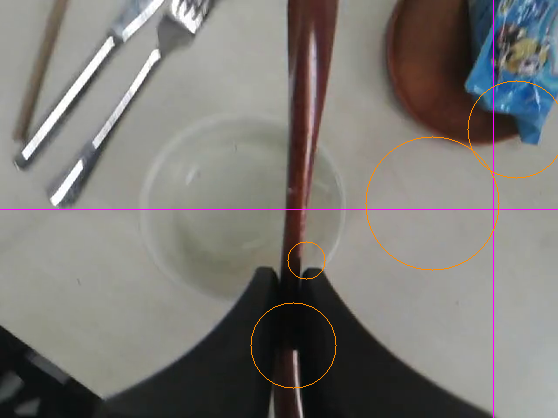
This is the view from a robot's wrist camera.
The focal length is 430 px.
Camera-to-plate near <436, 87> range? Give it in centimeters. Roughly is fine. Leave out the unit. 34
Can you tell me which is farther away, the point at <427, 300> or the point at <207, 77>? point at <427, 300>
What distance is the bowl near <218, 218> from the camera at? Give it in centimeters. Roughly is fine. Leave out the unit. 32
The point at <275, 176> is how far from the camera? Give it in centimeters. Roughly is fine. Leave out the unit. 32
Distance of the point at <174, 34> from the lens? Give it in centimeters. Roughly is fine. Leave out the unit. 31
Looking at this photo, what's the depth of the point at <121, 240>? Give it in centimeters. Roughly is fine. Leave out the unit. 31
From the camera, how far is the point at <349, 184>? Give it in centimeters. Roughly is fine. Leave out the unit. 34
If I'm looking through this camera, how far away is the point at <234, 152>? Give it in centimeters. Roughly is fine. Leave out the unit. 32
